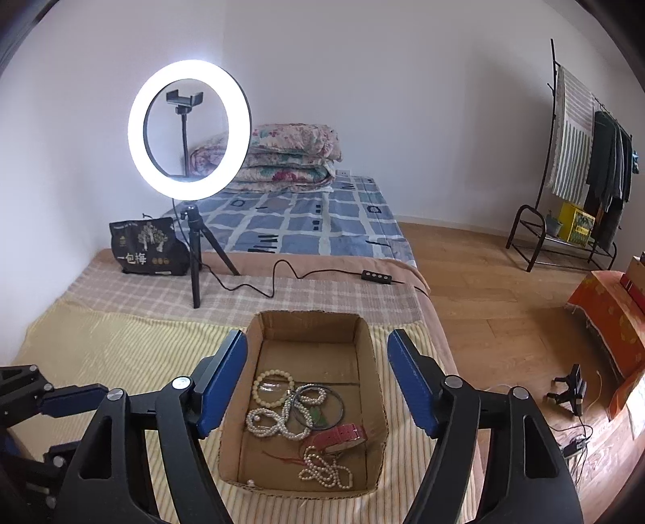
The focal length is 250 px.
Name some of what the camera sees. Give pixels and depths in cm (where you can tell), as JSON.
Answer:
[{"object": "striped bedcover", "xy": [113, 347], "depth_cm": 33.7}, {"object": "pink watch strap", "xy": [343, 435], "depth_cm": 21.3}, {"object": "black printed bag", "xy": [147, 248], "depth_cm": 50.6}, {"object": "single loose pearl", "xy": [251, 482]}, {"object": "cream bead bracelet", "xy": [273, 387]}, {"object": "dark thin bangle", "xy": [323, 407]}]

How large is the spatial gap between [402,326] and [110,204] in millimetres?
948

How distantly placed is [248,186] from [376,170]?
842 millimetres

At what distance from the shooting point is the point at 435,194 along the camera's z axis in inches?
60.19

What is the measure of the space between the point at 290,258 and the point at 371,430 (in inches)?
17.41

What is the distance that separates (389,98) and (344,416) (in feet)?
5.231

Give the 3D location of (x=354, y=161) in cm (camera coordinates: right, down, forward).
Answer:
(23.8, -67.8, 147.4)

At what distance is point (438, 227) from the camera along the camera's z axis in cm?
162.0

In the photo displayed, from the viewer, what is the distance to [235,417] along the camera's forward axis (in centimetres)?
24.3

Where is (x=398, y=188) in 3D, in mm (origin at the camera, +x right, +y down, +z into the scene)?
(544, -531, 1545)

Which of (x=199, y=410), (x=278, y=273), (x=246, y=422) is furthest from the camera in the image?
(x=278, y=273)

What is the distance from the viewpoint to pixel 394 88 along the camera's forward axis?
3.835ft

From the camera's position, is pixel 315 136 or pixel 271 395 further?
pixel 315 136

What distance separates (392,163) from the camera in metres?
1.453

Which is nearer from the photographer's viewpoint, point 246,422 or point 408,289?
point 246,422

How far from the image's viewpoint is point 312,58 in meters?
1.101

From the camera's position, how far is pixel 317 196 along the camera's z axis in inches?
42.71

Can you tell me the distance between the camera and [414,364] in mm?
87
